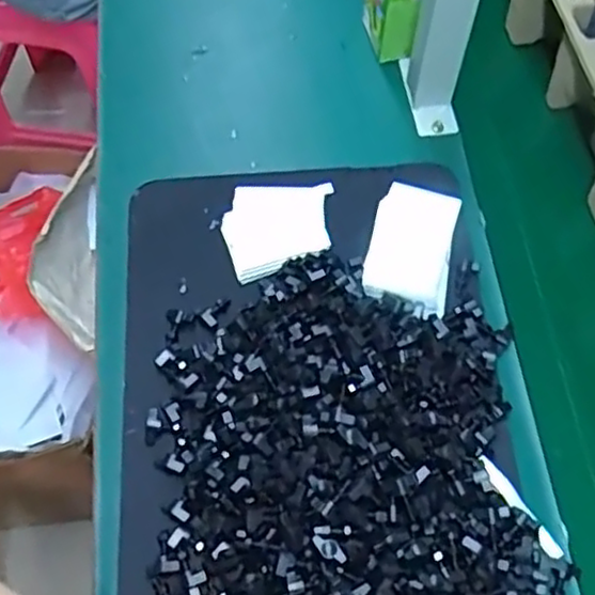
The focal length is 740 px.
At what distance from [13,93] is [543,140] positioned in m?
1.266

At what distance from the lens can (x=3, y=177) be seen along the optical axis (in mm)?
1158

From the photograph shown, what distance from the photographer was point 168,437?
1.890ft

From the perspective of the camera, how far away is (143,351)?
1.995 ft

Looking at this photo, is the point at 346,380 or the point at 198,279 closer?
the point at 346,380

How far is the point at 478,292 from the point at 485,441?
0.130 metres

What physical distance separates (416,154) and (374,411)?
27.4cm

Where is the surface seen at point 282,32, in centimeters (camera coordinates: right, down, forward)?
(-1.5, -27.2, 75.5)

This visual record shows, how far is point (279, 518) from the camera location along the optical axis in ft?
1.744

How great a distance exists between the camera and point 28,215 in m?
1.125

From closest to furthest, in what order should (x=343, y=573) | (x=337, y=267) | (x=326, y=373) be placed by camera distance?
(x=343, y=573)
(x=326, y=373)
(x=337, y=267)

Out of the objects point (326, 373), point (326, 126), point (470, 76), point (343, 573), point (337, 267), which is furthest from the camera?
point (470, 76)

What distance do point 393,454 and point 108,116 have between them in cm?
43.4

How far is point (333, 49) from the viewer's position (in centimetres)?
74.8

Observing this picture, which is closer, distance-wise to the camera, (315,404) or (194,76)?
(315,404)

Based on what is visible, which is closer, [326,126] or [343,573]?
[343,573]

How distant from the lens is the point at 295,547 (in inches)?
20.48

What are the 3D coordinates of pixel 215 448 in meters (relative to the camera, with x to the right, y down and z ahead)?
(-0.061, 0.112, 0.558)

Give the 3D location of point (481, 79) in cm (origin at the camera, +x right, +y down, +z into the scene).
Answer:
(20.0, -23.7, 79.6)

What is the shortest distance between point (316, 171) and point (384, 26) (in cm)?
15.7

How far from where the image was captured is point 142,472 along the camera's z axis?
57.4 centimetres

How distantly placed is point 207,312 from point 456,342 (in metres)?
0.205

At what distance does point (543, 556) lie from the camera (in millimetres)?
529
